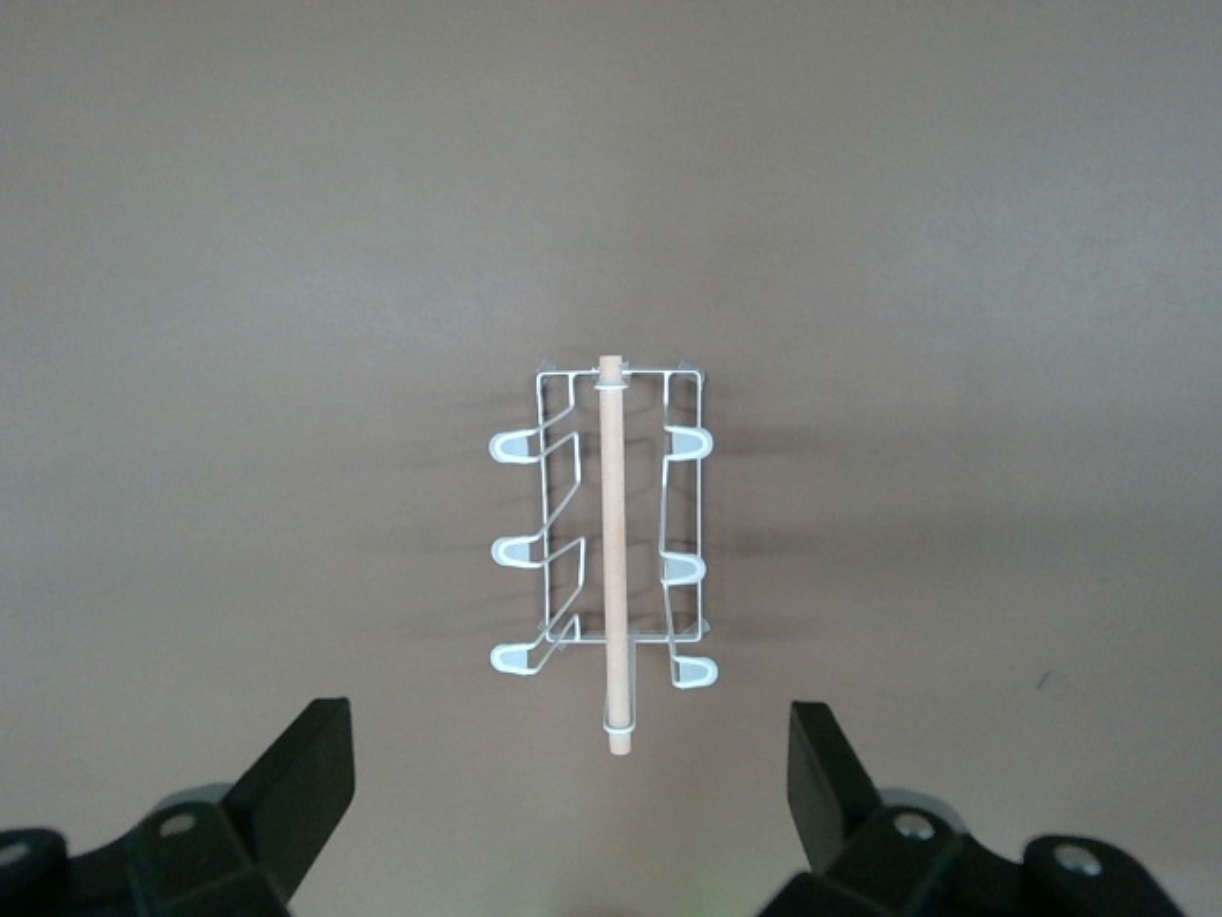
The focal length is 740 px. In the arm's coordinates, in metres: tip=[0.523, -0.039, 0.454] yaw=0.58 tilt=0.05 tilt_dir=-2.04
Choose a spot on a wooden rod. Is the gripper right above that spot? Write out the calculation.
Wooden rod: at (608, 363)
Where the gripper would land: (620, 518)
Offset right in the image ≈ -0.005 m
Offset up in the image ≈ 0.091 m
Image right, in the arm's axes = (cos(yaw), sin(yaw)) = (cos(0.58), sin(0.58)) = (0.836, 0.548)
Image up, in the arm's axes = (-sin(yaw), cos(yaw)) = (-0.548, 0.836)
Move = offset right · image right + offset up · image up = -0.005 · (0.836, 0.548) + 0.091 · (-0.548, 0.836) = (-0.054, 0.073) m
New position = tip + move = (0.523, -0.039) + (-0.054, 0.073) = (0.469, 0.034) m
Distance to move = √((-0.054)² + 0.073²) = 0.091 m
Lined up (within 0.02 m)? 0.091 ≥ 0.02, so no
